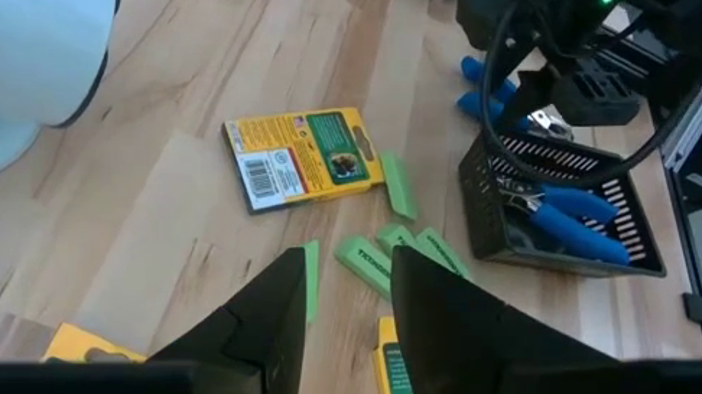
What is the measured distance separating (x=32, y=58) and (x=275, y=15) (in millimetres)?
259

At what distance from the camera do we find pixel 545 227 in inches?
15.33

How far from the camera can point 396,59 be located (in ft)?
1.49

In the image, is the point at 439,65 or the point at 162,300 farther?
the point at 439,65

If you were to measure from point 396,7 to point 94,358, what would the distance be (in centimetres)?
42.7

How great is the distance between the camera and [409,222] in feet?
1.22

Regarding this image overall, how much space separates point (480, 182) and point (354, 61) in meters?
0.16

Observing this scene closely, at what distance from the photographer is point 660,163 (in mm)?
566

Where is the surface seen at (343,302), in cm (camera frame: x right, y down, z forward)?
(-0.6, 7.1, 31.8)

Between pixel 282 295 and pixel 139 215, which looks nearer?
pixel 282 295

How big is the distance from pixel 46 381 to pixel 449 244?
1.183 feet

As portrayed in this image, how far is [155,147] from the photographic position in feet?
1.01

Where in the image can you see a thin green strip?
(308,279)

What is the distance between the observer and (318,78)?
0.40 meters

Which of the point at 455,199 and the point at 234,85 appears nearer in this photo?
the point at 234,85

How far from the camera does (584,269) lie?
38.8cm

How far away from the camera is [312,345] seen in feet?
0.97

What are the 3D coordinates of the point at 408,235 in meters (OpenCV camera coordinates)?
(0.041, 0.029, 0.352)
